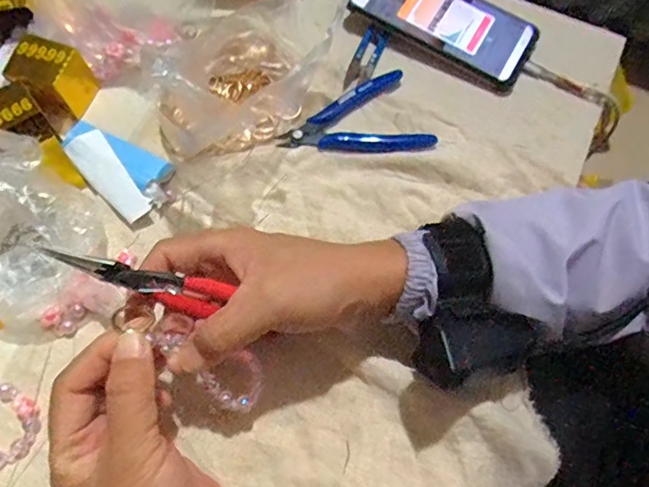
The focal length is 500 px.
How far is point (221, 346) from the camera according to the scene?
0.829 feet

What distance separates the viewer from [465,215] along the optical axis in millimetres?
298

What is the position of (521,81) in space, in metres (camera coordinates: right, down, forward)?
(0.168, -0.138, 0.426)

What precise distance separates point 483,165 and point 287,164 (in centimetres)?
15.2

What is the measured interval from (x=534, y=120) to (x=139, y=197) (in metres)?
0.320

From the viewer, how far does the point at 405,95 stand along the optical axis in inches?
16.30

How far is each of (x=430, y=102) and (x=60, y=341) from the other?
33.0 centimetres

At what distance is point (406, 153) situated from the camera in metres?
0.388

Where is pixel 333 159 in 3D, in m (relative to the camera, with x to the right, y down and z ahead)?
(0.007, -0.066, 0.389)

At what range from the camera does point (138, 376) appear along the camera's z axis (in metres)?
0.245

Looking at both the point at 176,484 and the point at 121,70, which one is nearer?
the point at 176,484

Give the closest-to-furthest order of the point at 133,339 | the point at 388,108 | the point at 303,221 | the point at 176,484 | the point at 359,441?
the point at 176,484 → the point at 133,339 → the point at 359,441 → the point at 303,221 → the point at 388,108

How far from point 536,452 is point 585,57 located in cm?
49.3

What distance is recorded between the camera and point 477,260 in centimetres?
28.7

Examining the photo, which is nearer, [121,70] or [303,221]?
[303,221]

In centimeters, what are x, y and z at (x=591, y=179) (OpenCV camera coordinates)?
(52.8, -12.7, 98.5)

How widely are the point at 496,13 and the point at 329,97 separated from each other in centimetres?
17.3

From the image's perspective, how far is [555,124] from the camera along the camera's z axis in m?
0.414

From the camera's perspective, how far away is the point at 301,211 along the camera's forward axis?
0.374 metres

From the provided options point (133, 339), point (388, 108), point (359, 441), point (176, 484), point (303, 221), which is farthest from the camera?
point (388, 108)

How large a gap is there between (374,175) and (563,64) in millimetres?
405

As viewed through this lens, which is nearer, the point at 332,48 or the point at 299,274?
the point at 299,274

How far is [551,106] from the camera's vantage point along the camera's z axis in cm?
42.4
